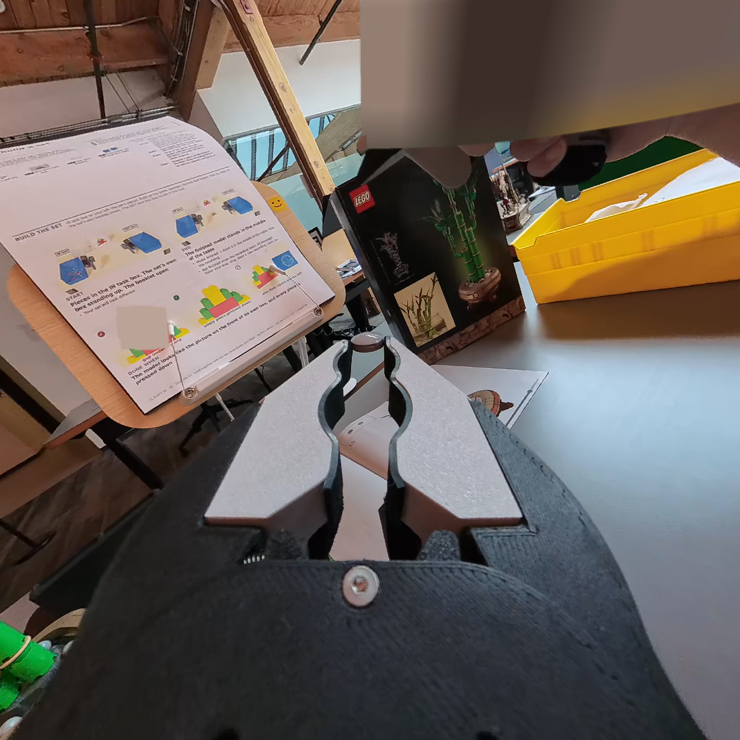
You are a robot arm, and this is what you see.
(1) Work out which of the grey table at pixel [624, 440] and point [254, 347] is closer to the camera.
[A] the grey table at pixel [624, 440] [B] point [254, 347]
Solution: [A]
(2) Work out which of point [534, 527] and the upright set box at pixel [432, 256] is closer to the camera.
[A] the upright set box at pixel [432, 256] [B] point [534, 527]
Solution: [B]
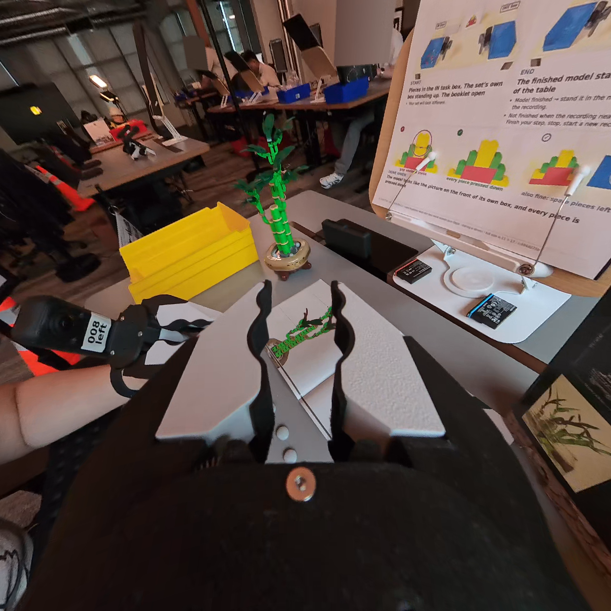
(3) Work out which of point [294, 38] and the open booklet at pixel [307, 350] is closer to the camera.
[A] point [294, 38] [B] the open booklet at pixel [307, 350]
Solution: [B]
(4) Work out which of the green bamboo model at pixel [278, 211] and point [375, 562] is closer to the camera.
[A] the green bamboo model at pixel [278, 211] [B] point [375, 562]
Solution: [B]
